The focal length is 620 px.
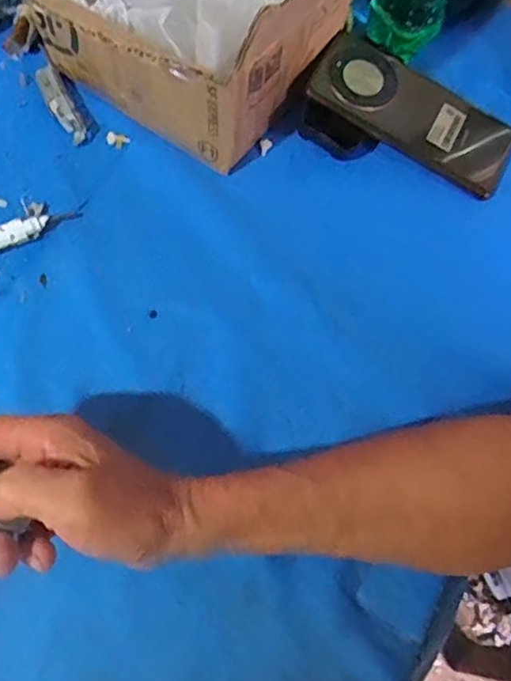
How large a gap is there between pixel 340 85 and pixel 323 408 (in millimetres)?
245

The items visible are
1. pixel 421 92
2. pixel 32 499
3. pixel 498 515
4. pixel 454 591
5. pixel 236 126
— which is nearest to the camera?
pixel 32 499

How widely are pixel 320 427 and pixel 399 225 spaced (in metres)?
0.177

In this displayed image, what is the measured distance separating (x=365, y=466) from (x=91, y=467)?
0.146 m

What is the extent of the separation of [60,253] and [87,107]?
0.138m

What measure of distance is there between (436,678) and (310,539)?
737mm

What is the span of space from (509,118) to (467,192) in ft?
0.301

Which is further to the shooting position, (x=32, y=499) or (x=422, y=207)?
(x=422, y=207)

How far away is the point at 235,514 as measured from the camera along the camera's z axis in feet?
1.101

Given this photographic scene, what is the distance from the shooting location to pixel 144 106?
0.469 meters

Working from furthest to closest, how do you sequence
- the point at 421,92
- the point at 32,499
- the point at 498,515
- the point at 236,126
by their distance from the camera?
the point at 421,92, the point at 236,126, the point at 498,515, the point at 32,499

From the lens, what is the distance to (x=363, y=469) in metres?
0.344

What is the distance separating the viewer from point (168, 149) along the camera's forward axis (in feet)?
1.616

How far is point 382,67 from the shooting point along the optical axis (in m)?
0.484

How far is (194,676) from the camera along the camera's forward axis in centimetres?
35.4

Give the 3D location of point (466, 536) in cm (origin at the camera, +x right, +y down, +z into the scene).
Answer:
(11.1, 10.4, 34.8)

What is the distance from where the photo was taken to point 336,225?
19.29 inches

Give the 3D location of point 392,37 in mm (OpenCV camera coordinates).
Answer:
(116, -259, 530)

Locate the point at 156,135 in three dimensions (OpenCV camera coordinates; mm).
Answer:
(-81, -167, 493)

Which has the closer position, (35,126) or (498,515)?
(498,515)

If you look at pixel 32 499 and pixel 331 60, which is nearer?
pixel 32 499

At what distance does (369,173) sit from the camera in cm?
48.7

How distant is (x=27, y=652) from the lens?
1.172ft
